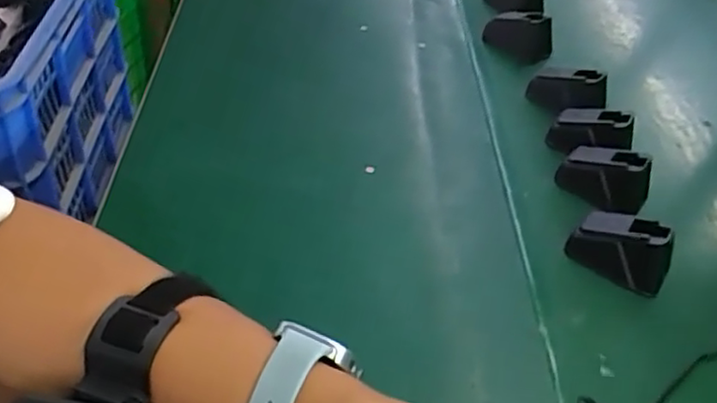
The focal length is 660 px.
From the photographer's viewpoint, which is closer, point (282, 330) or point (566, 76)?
point (282, 330)

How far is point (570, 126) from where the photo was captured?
0.561 meters

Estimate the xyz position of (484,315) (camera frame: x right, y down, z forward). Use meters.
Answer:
(0.084, 0.076, 0.439)

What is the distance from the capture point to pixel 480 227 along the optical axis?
18.56 inches

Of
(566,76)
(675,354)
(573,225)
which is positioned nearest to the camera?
(675,354)

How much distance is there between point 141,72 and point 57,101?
0.865m

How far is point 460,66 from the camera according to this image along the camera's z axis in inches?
24.88

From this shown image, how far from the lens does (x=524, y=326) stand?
0.430 m

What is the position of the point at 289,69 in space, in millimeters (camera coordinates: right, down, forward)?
(-66, -127, 634)

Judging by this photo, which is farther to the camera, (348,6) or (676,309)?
(348,6)

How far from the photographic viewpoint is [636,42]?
1194mm

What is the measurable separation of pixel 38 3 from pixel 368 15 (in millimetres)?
431

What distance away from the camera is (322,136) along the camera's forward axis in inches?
21.93

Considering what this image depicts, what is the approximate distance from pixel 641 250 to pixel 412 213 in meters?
0.160

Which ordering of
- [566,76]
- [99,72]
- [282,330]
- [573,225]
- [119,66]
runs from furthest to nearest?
[119,66] → [99,72] → [566,76] → [573,225] → [282,330]

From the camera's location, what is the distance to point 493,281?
444 mm

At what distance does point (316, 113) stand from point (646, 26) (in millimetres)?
812

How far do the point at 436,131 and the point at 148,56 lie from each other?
3.954 ft

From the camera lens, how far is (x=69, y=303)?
0.324 metres

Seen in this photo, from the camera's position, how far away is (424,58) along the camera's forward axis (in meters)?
0.639

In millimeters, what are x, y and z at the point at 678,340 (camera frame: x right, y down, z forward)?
(209, 91, 429)

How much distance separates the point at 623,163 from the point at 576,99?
9.8cm

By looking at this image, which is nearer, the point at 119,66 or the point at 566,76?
the point at 566,76
